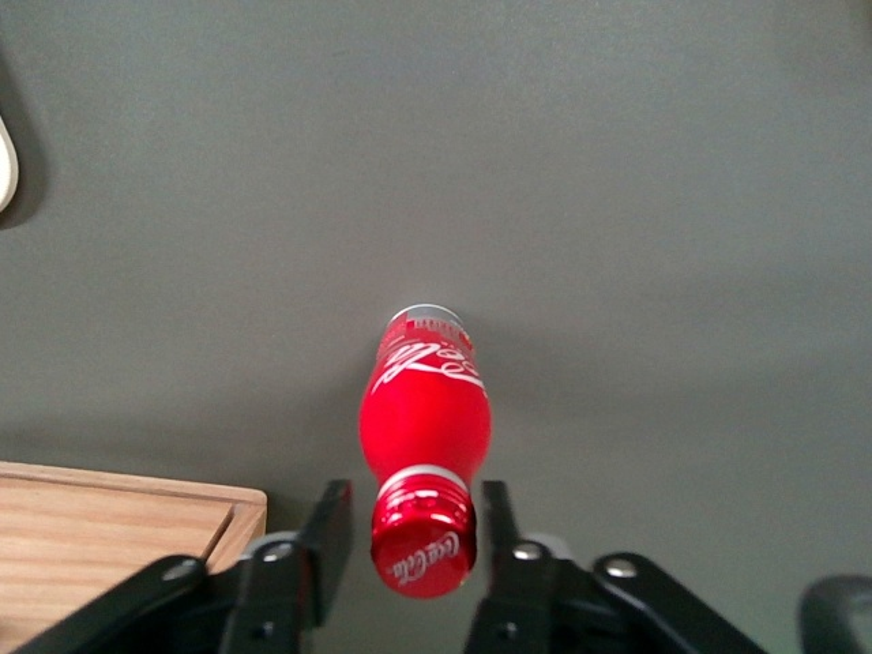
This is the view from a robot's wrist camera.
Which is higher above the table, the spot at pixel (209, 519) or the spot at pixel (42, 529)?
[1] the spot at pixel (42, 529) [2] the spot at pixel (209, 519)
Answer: 1
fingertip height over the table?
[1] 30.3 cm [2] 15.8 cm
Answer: 2
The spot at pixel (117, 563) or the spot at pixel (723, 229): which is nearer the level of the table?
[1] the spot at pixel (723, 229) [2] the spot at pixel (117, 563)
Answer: 1
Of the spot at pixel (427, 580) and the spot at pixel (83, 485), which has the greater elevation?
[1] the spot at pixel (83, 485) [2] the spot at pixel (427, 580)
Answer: 2
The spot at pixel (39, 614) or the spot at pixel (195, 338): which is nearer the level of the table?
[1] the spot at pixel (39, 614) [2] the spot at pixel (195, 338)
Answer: 2
